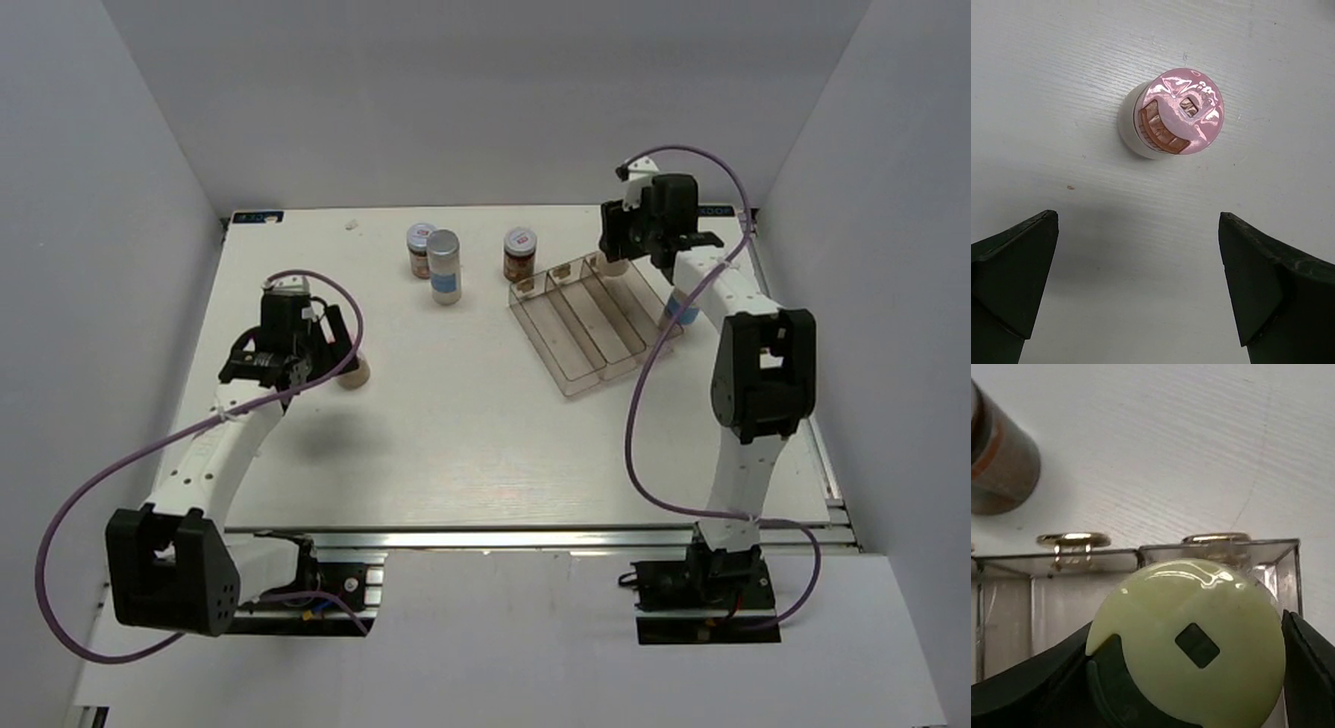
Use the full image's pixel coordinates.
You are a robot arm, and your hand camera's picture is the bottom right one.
> If I drew a straight line from the spot at pixel x=1306, y=524 to the yellow-green-capped bottle at x=1187, y=658, how long would it be?
It comes to 7.8 in.
> What is the depth value of the yellow-green-capped bottle at x=1187, y=658?
4.2 in.
> The spot at pixel x=1000, y=512: less than 5 in from camera? Reply YES or NO.
NO
> How far off is the spot at pixel x=973, y=509 from whoever took this picture?
About 11.3 in from the camera.
> Tell me the distance from the viewpoint to the spot at pixel x=1142, y=470.
The spot at pixel x=1142, y=470 sits about 11.7 in away.
> Give me the range from the camera to the spot at pixel x=1306, y=524.
Approximately 10.9 in.
> Distance of the spot at pixel x=1016, y=377 from the lens?
12.5 in.
